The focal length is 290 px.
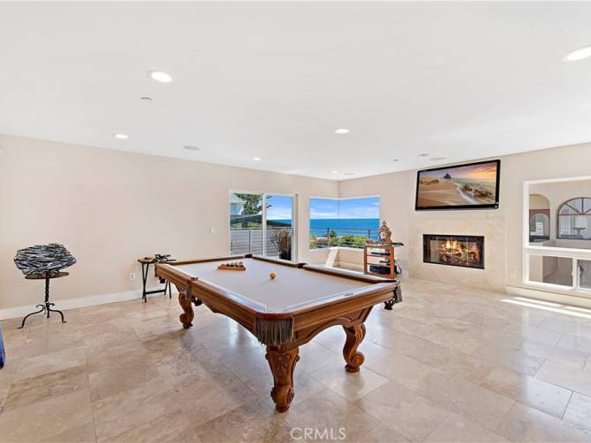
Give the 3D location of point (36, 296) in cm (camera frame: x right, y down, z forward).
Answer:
(-369, 107, 410)

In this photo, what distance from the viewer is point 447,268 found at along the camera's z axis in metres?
6.03

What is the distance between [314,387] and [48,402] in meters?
1.98

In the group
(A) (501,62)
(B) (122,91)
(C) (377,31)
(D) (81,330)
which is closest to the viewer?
(C) (377,31)

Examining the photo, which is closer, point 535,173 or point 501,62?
point 501,62

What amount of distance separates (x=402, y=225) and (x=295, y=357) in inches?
217

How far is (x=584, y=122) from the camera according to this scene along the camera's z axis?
3414 mm

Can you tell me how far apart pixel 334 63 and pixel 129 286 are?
183 inches

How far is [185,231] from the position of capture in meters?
5.40

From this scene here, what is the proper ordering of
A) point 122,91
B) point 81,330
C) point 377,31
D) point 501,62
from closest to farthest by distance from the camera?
1. point 377,31
2. point 501,62
3. point 122,91
4. point 81,330

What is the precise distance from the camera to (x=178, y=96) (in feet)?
8.78

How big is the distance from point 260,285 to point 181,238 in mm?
3216

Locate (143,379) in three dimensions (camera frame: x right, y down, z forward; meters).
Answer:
(-1.27, 1.33, 2.41)

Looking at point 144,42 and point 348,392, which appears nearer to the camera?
point 144,42

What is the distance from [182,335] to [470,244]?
5453mm

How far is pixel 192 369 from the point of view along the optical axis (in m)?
2.59

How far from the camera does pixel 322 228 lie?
8202 millimetres

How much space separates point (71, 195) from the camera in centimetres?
433

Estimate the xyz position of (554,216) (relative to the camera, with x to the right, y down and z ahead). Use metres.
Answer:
(5.31, -0.10, 5.89)

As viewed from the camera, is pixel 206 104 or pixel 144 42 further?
pixel 206 104

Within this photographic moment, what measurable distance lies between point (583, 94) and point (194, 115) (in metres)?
3.81

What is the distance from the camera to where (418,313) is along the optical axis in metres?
4.12

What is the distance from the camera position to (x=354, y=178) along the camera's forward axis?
25.9 ft
